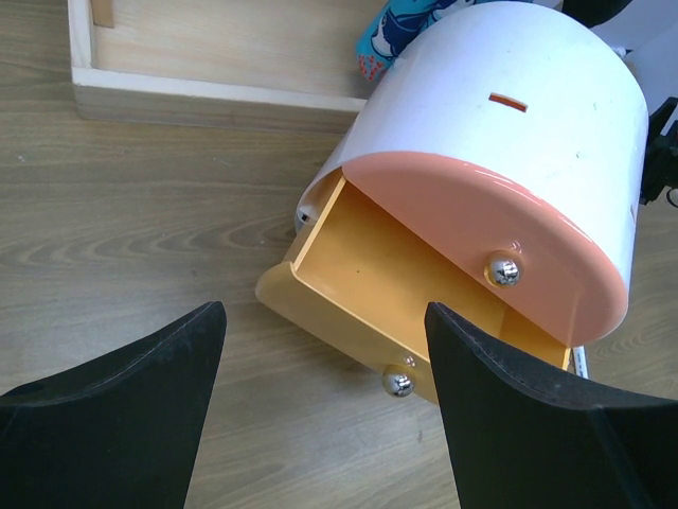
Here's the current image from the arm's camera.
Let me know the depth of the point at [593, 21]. 33.6 centimeters.
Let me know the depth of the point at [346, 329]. 26.2 centimeters.
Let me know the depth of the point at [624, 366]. 59.9 centimeters.
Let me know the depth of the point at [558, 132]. 23.7 centimeters.
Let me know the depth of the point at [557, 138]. 23.5 centimeters.
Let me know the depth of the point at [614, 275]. 23.2 centimeters.
